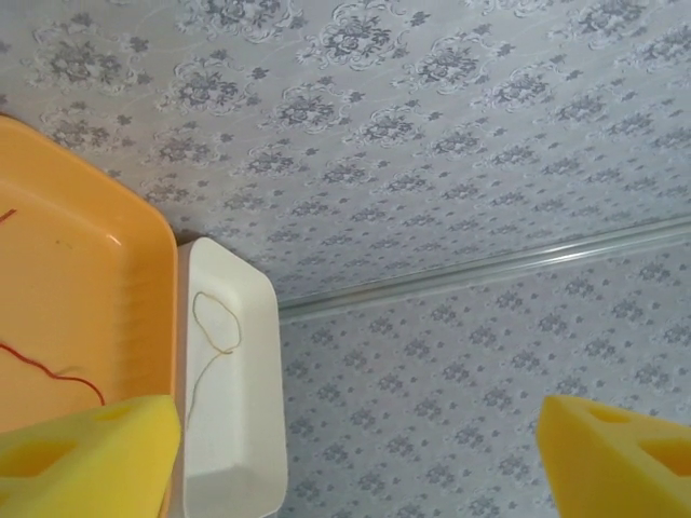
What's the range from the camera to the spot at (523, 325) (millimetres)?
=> 805 mm
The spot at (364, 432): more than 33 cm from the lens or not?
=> yes
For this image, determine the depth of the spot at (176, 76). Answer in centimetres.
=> 32.9 cm
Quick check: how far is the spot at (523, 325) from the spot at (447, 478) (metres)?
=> 0.314 m
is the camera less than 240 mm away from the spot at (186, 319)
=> no
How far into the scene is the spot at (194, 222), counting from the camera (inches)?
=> 21.6 in
